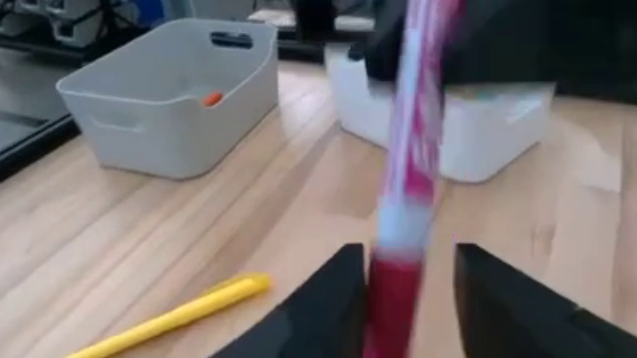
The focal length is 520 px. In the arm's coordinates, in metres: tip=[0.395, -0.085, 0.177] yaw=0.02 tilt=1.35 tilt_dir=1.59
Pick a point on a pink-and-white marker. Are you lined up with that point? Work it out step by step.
Pink-and-white marker: pixel (414, 163)
Going straight down, the gripper lands at: (414, 271)
Offset right in the image ≈ -0.001 m
Offset up in the image ≈ 0.002 m
Image right, in the arm's axes = (cos(yaw), sin(yaw)) = (cos(0.02), sin(0.02)) = (1.000, 0.020)
Image up, in the arm's axes = (-sin(yaw), cos(yaw)) = (-0.020, 1.000)
Move = offset right × image right + offset up × image up = -0.001 × (1.000, 0.020) + 0.002 × (-0.020, 1.000) = (-0.001, 0.002) m
Target = tip + move = (0.395, -0.085) + (-0.001, 0.002) = (0.394, -0.083) m
Distance to move = √((-0.001)² + 0.002²) = 0.002 m
Lined up (within 0.02 m)? 0.002 < 0.02, so yes
